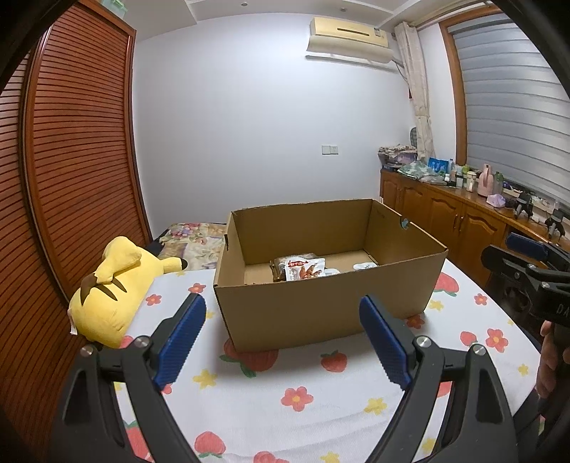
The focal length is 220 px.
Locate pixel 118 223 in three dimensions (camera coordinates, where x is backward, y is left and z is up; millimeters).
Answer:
(-837, 794, 66)

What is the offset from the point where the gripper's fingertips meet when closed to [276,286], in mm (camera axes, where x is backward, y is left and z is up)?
(-88, 6, -15)

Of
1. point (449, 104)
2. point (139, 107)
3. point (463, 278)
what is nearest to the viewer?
point (463, 278)

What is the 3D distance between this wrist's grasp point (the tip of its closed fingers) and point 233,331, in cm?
15.3

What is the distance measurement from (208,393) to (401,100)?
2693mm

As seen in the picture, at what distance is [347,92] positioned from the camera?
5.748 feet

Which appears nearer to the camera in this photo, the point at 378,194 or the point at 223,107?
the point at 223,107

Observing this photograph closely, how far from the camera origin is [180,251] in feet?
3.411

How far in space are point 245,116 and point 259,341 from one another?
198.2cm

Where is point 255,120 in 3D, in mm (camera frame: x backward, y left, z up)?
(-1800, 257, 1066)

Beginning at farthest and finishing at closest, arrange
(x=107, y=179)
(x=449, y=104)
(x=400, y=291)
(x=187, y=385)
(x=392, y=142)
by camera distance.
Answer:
(x=392, y=142) > (x=449, y=104) > (x=107, y=179) > (x=400, y=291) > (x=187, y=385)

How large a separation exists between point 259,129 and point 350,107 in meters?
0.929

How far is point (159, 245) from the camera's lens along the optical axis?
1114mm

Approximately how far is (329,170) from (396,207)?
2.492 feet

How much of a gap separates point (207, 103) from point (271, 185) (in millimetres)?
1023

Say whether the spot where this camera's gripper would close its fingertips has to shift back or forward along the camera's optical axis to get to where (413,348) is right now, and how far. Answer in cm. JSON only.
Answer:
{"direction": "back", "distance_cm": 6.6}

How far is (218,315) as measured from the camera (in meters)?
0.334

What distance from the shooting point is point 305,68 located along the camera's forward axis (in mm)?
1619

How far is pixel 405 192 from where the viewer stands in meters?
1.723

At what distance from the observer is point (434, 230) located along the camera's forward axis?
55.00 inches

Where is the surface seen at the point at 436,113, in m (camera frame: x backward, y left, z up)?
(-1.464, -1.463, 1.182)

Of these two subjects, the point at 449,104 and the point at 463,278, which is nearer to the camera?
the point at 463,278

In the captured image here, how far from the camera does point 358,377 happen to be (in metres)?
0.217

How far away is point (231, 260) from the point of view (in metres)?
0.318

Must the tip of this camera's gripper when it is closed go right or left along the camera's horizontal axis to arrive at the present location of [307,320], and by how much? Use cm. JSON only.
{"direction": "right", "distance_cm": 2.9}

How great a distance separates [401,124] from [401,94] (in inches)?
14.23

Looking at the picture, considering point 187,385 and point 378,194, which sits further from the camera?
point 378,194
